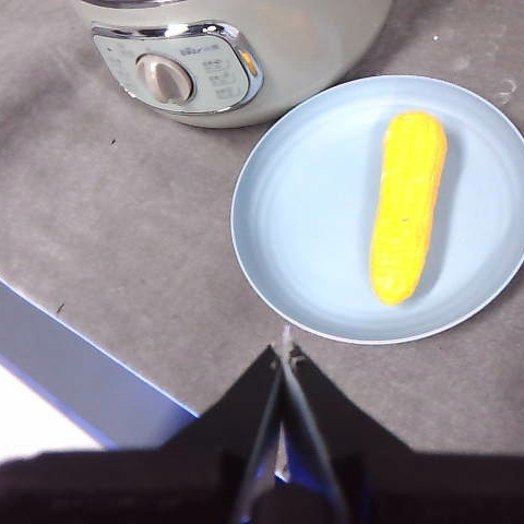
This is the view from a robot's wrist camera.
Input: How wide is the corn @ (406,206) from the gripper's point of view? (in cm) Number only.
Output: 3.4
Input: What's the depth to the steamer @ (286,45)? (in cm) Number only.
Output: 32.7
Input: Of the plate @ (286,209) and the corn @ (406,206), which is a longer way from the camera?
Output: plate
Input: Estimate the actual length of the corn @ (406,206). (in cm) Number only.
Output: 12.9
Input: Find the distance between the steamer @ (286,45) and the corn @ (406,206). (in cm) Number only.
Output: 13.4
